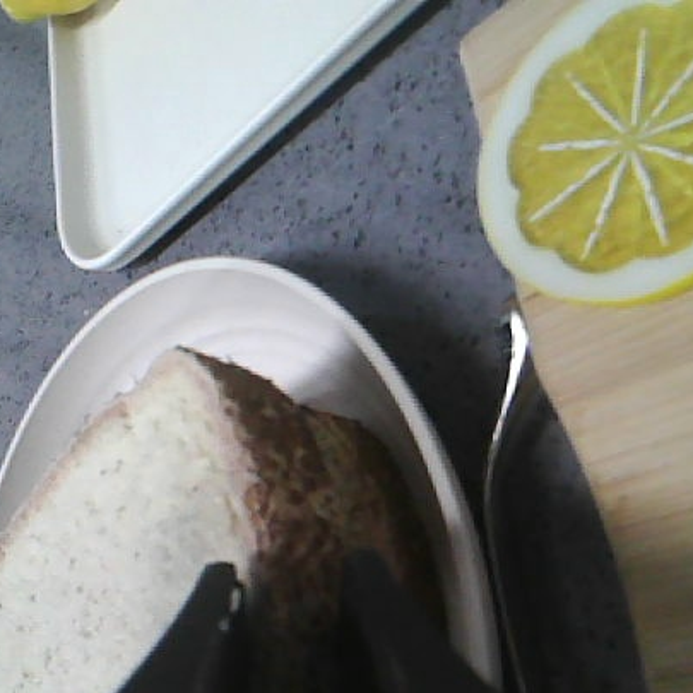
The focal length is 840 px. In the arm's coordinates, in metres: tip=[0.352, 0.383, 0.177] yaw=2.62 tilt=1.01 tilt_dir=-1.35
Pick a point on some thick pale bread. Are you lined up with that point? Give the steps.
Thick pale bread: pixel (204, 469)
Going straight down, the gripper lands at: (453, 626)
Error right in the picture ≈ -0.019 m
Error up in the picture ≈ 0.025 m
Picture right, in the arm's axes = (cos(yaw), sin(yaw)) = (cos(2.62), sin(2.62)) = (-0.867, 0.498)
Picture up, in the arm's axes = (-sin(yaw), cos(yaw)) = (-0.498, -0.867)
Move = error right * picture right + error up * picture up = -0.019 * (-0.867, 0.498) + 0.025 * (-0.498, -0.867) = (0.004, -0.031) m
Target = tip + move = (0.352, 0.383) + (0.004, -0.031) = (0.356, 0.352) m
Length of the move = sqrt(0.004^2 + (-0.031)^2) = 0.031 m
Lined up (within 0.02 m)? 0.031 >= 0.02, so no
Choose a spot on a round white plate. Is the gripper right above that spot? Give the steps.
Round white plate: pixel (245, 312)
Going straight down, the gripper lands at: (453, 626)
Error right in the picture ≈ -0.065 m
Error up in the picture ≈ 0.081 m
Picture right, in the arm's axes = (cos(yaw), sin(yaw)) = (cos(2.62), sin(2.62)) = (-0.867, 0.498)
Picture up, in the arm's axes = (-sin(yaw), cos(yaw)) = (-0.498, -0.867)
Move = error right * picture right + error up * picture up = -0.065 * (-0.867, 0.498) + 0.081 * (-0.498, -0.867) = (0.016, -0.103) m
Target = tip + move = (0.352, 0.383) + (0.016, -0.103) = (0.368, 0.280) m
Length of the move = sqrt(0.016^2 + (-0.103)^2) = 0.104 m
Lined up (within 0.02 m)? 0.104 >= 0.02, so no
